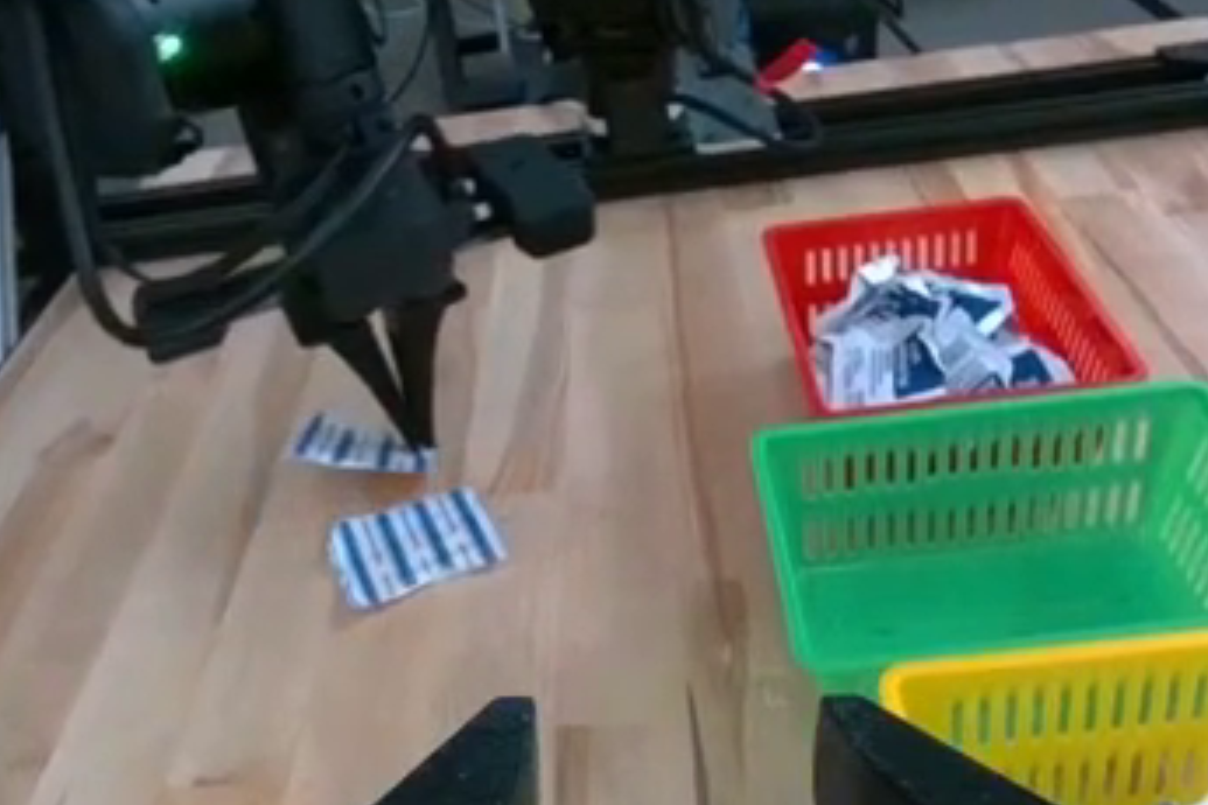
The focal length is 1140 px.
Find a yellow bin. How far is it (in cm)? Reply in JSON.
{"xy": [1146, 722], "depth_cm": 30.1}
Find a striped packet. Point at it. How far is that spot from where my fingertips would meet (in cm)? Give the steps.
Where the fingertips would meet: pixel (704, 758), depth ≈ 10.9 cm
Striped packet: pixel (425, 540), depth ≈ 45.4 cm
Forward = object depth − fingertip depth = 45.4 − 10.9 = 34.5 cm
Right of the fingertips ≈ -7.7 cm
Down from the fingertips ≈ -2.8 cm
Total distance = √(forward² + right² + down²) = √(34.5² + (-7.7)² + (-2.8)²) = 35.5 cm
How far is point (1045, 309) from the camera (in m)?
0.456
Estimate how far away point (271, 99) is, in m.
0.410
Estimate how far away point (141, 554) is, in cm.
47.5
